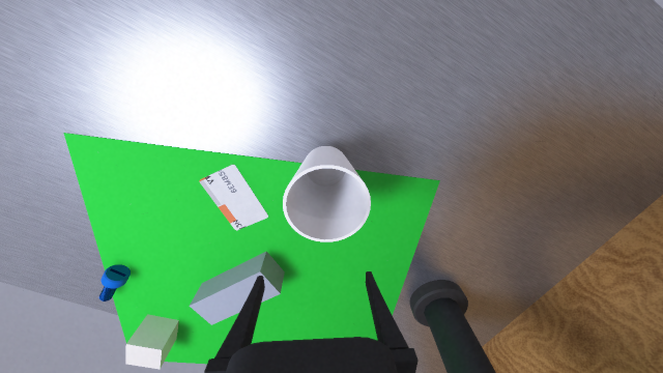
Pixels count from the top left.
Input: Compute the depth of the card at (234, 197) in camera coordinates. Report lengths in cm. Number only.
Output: 33
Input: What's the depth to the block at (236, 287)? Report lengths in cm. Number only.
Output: 35
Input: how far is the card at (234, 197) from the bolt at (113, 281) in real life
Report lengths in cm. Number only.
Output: 21
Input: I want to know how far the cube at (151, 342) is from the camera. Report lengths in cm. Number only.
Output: 39
